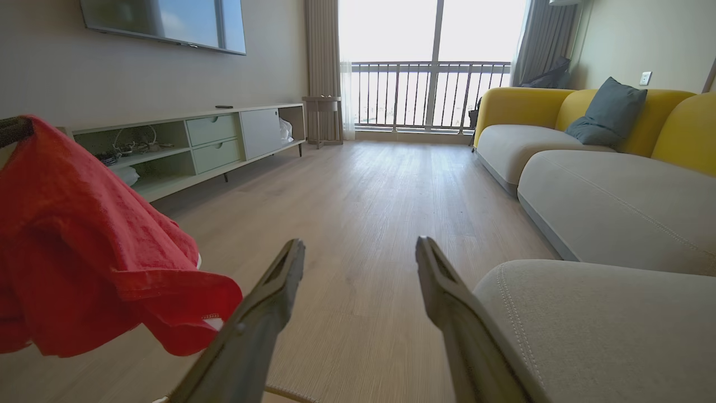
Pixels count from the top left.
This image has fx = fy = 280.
Depth of the seat at (604,324) from the viewer in feet? -> 1.0 feet
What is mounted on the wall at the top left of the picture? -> It is a flat-screen TV.
The low TV cabinet at (212,140) is how far from pixel (591,157) in feet? -> 6.0 feet
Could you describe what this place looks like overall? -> This is a bright living room with a wooden-look floor, a low cabinet beneath a wall-mounted screen, and a yellow sofa with pale seats. Large windows with a dark railing let in daylight at the far end. In the foreground are two dark gripper fingers, with a red cloth hanging at the left.
Which of the two, the low TV cabinet at (212,140) or pixel (348,49), is further from the camera? -> pixel (348,49)
The seat at (604,324) from pixel (348,49), distance in feet? -> 11.5 feet
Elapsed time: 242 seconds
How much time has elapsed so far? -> 242 seconds
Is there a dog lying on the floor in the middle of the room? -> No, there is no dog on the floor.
